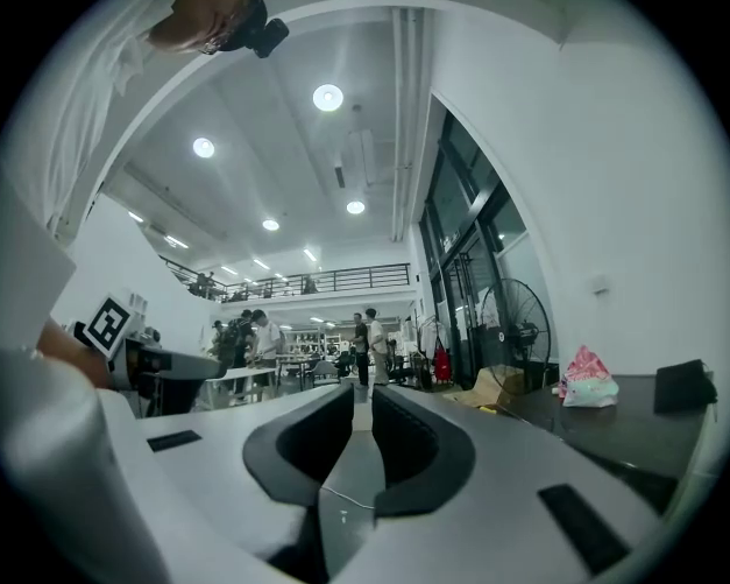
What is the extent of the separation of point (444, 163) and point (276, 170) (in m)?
4.32

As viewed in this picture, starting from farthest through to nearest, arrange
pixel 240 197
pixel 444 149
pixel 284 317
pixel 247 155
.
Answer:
pixel 284 317 > pixel 240 197 > pixel 247 155 > pixel 444 149

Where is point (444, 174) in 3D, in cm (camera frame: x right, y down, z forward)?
(178.1, -267.3, 341.1)

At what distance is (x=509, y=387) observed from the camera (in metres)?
1.17

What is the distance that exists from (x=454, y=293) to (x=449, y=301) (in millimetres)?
220

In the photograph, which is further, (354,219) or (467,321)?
(354,219)

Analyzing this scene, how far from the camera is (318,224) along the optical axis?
6.17 meters

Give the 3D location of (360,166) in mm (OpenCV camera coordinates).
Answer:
(-126, -3319, 4133)

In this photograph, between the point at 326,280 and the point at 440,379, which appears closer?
the point at 440,379

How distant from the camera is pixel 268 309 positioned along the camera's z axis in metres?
6.50

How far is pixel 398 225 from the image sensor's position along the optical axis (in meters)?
6.09

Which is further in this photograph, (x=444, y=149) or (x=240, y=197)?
(x=240, y=197)

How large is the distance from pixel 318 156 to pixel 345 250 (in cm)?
361.8

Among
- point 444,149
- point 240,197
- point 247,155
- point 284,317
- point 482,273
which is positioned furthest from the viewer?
point 284,317

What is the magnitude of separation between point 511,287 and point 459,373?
221.3 centimetres

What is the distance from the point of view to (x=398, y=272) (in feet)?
21.43

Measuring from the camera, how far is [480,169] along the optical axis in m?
2.06

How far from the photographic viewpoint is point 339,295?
6.30m

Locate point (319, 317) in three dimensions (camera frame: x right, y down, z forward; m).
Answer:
(-1.676, 0.945, 6.394)

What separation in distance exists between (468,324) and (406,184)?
12.975ft

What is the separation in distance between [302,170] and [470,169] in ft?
13.64

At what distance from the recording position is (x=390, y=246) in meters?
6.86

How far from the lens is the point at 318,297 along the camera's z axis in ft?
20.87
